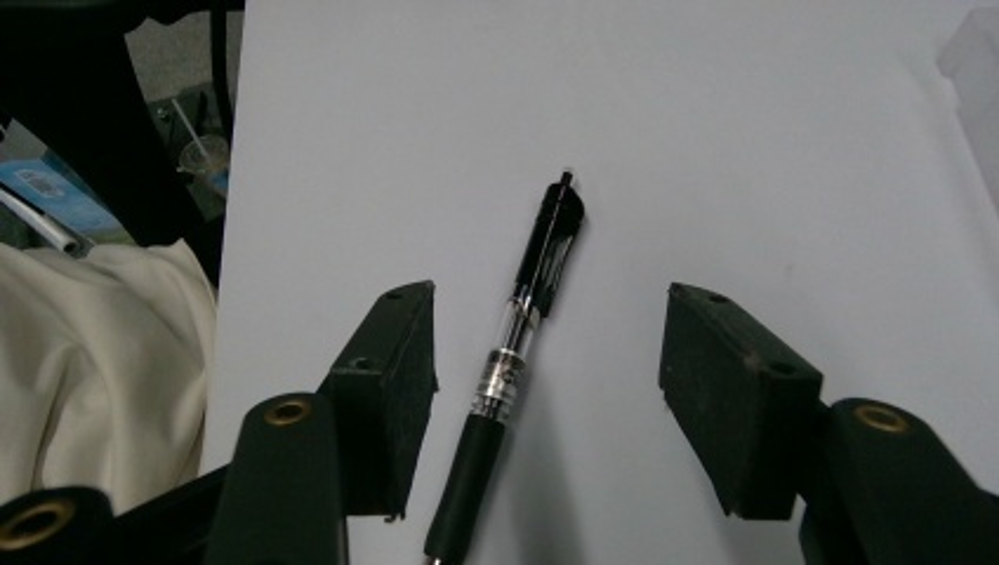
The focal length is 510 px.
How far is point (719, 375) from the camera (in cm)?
8.1
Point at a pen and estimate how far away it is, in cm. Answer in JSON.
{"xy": [559, 217], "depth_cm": 17.7}
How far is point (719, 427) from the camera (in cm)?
8.1
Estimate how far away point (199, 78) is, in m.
1.15
